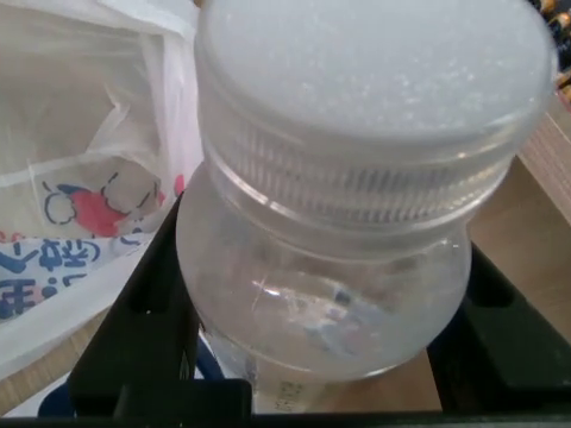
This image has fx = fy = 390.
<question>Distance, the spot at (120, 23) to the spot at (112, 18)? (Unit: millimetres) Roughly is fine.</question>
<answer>6 millimeters</answer>
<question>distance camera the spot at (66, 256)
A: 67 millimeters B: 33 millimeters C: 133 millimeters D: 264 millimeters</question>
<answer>D</answer>
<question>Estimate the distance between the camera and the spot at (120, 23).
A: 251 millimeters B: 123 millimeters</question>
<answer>A</answer>
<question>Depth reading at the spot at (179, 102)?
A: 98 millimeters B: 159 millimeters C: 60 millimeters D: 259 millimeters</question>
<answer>D</answer>
